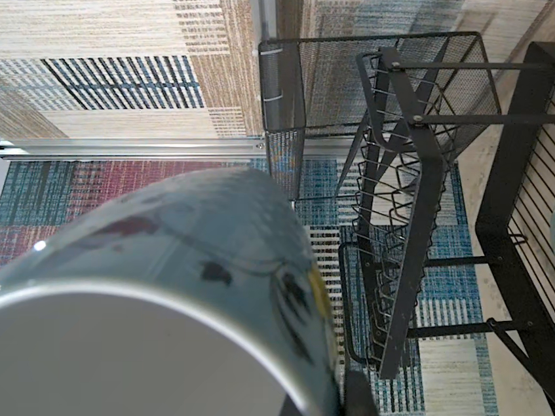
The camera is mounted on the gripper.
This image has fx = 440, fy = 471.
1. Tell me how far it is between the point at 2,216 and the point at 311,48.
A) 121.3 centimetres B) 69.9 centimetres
B)
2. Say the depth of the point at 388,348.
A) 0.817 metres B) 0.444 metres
B)
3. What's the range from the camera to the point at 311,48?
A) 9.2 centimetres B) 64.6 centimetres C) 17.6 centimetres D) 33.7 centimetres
B)
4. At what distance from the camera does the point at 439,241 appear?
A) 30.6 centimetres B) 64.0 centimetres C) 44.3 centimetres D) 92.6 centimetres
D)
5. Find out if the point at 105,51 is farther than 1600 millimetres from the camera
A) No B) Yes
A)
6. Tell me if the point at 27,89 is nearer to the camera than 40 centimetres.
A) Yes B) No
B)
